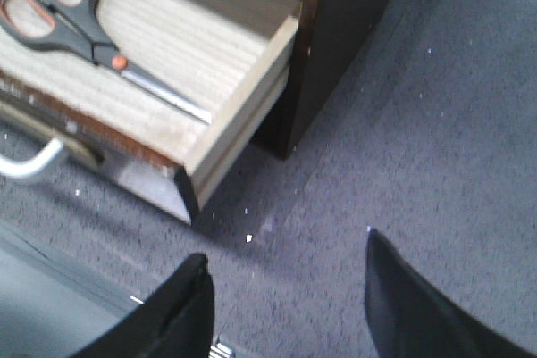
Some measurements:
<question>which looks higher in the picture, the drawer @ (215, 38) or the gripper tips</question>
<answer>the drawer @ (215, 38)</answer>
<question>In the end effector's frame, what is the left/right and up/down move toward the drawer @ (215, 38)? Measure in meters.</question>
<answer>left 0.056; up 0.041</answer>
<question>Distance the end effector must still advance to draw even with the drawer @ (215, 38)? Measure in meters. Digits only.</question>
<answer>0.247</answer>
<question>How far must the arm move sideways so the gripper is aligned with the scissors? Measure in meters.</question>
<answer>left 0.150</answer>
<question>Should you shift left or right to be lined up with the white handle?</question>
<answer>left</answer>
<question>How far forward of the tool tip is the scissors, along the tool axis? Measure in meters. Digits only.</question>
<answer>0.226</answer>
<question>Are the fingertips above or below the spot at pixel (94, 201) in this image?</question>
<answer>below</answer>
